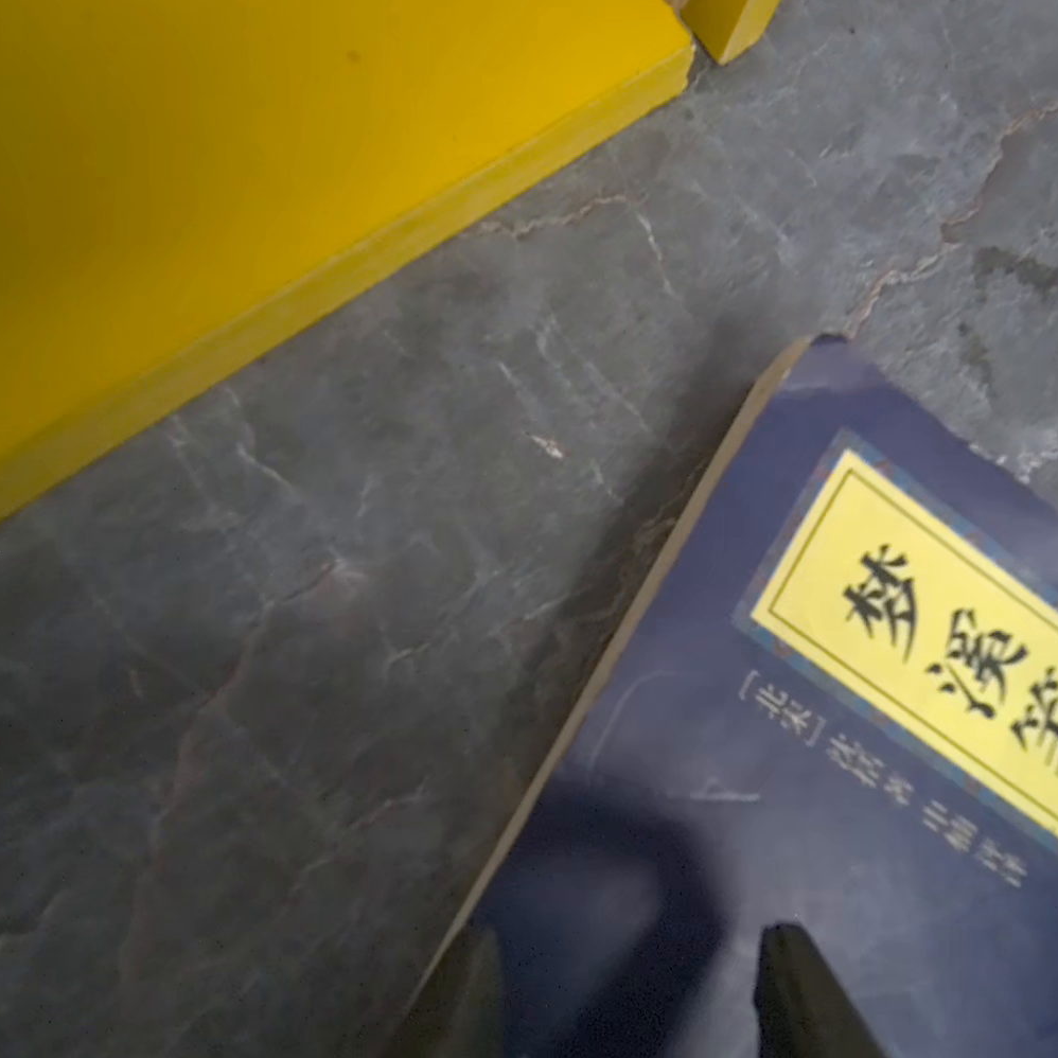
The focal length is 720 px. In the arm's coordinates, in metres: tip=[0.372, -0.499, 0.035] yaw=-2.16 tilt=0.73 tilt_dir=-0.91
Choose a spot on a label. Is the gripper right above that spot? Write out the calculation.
Label: pixel (884, 595)
Going straight down, the gripper lands at: (598, 958)
Error right in the image ≈ 0.047 m
Error up in the image ≈ 0.051 m
Image right, in the arm's axes = (cos(yaw), sin(yaw)) = (cos(-2.16), sin(-2.16)) = (-0.556, -0.831)
Image up, in the arm's axes = (-sin(yaw), cos(yaw)) = (0.831, -0.556)
Move = error right * image right + error up * image up = 0.047 * (-0.556, -0.831) + 0.051 * (0.831, -0.556) = (0.016, -0.067) m
Goal = tip + move = (0.372, -0.499) + (0.016, -0.067) = (0.388, -0.566) m
Distance to move = sqrt(0.016^2 + (-0.067)^2) = 0.069 m
Lined up (within 0.02 m)? 0.069 >= 0.02, so no
